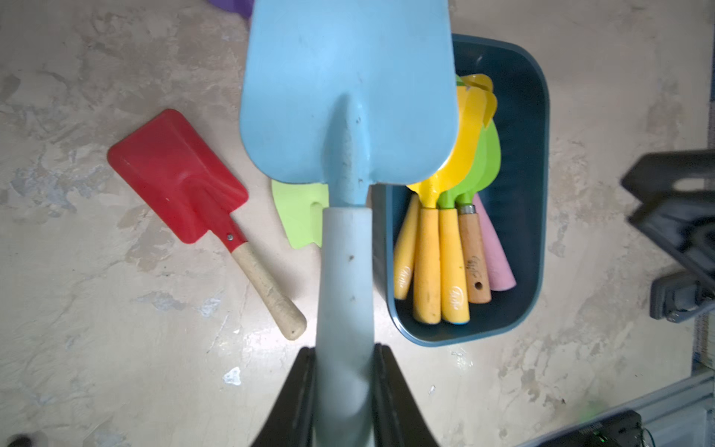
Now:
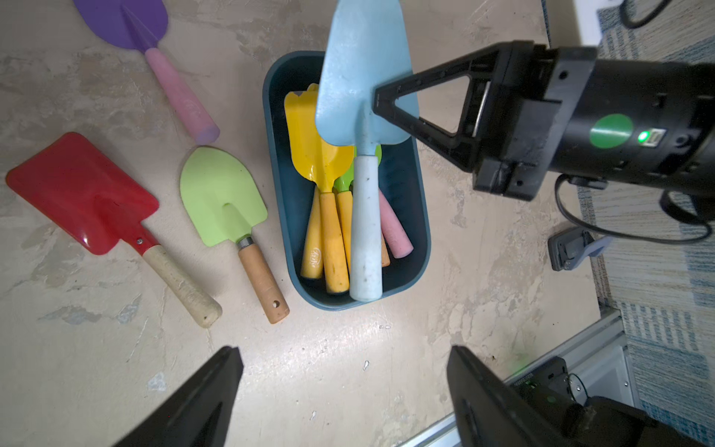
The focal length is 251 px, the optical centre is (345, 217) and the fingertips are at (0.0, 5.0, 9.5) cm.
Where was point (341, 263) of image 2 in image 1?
[436, 292]
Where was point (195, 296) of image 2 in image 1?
[283, 306]
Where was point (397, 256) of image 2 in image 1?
[496, 289]
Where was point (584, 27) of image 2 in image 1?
out of view
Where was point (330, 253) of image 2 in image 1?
[426, 278]
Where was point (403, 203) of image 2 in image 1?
[509, 228]
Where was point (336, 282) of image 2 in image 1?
[428, 312]
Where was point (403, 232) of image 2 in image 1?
[506, 262]
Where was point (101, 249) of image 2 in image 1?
[190, 238]
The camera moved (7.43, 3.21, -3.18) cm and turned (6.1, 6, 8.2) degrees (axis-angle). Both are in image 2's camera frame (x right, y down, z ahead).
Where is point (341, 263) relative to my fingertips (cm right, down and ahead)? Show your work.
Match in image 1: (436, 292)
Lens distortion: small
With the camera's turn undone = (436, 292) rotated by (-6.1, -6, -8.2) degrees = (421, 307)
Shift in x = 421 - 341 = 80 px
Pixels from centre = 421 - 345 = 76 px
Depth = (focal length * move right - pixels from centre * move ahead) / shift = (251 * 7.43 - 76 * (-3.18)) / 80 = (1864.93 - (-241.68)) / 80 = 2106.61 / 80 = 26.3 cm
Right of the camera: about -0.4 cm
Down from the camera: about 4.6 cm
Offset = (right, down, depth) - fingertips = (-0.4, 4.6, 26.3) - (0.0, 5.0, 9.5) = (-0.4, -0.4, 16.8) cm
Between the fingers? no
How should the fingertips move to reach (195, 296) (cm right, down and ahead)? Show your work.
Match in image 1: (283, 306)
Lens distortion: small
With the camera's turn undone = (283, 306) rotated by (-6.1, -6, -8.2) degrees = (267, 351)
Shift in x = 267 - 195 = 72 px
Pixels from centre = 267 - 345 = -78 px
Depth = (focal length * move right - pixels from centre * move ahead) / shift = (251 * 7.43 - (-78) * (-3.18)) / 72 = (1864.93 - 248.04) / 72 = 1616.89 / 72 = 22.5 cm
Right of the camera: about -13.6 cm
Down from the camera: about 6.6 cm
Offset = (right, down, depth) - fingertips = (-13.6, 6.6, 22.5) - (0.0, 5.0, 9.5) = (-13.6, 1.6, 13.0) cm
Between the fingers? no
